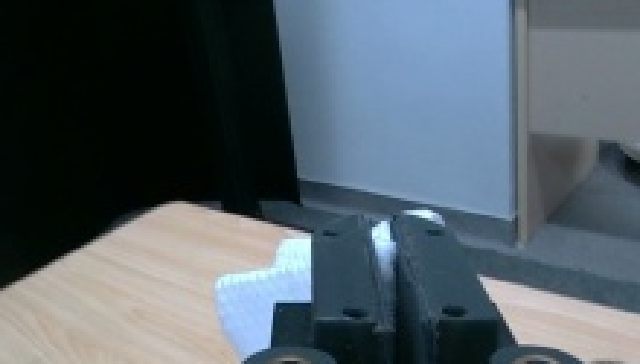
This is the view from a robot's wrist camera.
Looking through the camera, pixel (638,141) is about 1.41m away.
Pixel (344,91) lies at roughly 1.86m from the camera.
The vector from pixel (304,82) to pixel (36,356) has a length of 1.49m.
